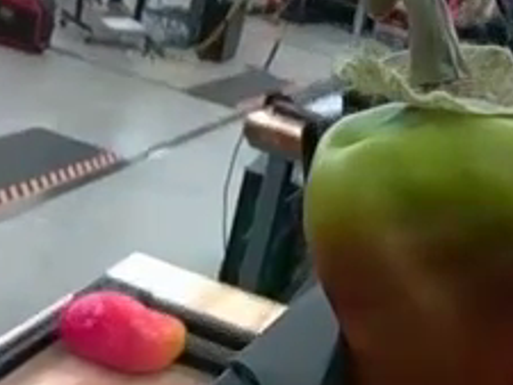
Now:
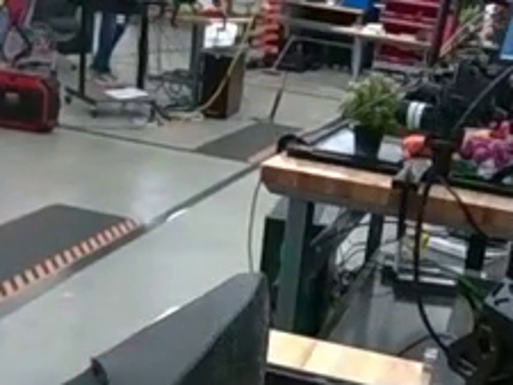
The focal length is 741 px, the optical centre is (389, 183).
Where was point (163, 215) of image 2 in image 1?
[144, 152]
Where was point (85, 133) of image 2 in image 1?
[76, 59]
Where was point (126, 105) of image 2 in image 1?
[121, 36]
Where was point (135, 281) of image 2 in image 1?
[109, 215]
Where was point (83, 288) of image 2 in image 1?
[56, 215]
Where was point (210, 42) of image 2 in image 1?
out of view
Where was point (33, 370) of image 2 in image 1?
out of view
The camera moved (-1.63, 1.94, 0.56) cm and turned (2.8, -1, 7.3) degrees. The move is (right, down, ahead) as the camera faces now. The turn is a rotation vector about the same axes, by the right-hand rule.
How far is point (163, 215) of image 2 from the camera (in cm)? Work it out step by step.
Match in image 1: (144, 152)
Lens distortion: small
Corrected for the turn = (144, 152) rotated by (-2.8, 1, -7.3) degrees = (159, 219)
Disparity in x = 159 − 163 = -4 px, too small to triangulate
Estimated depth ≈ 369.6 cm
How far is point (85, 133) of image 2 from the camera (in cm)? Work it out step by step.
Match in image 1: (76, 59)
Lens distortion: small
Corrected for the turn = (76, 59) rotated by (-2.8, 1, -7.3) degrees = (82, 136)
Disparity in x = 82 − 85 = -3 px, too small to triangulate
Estimated depth ≈ 505.8 cm
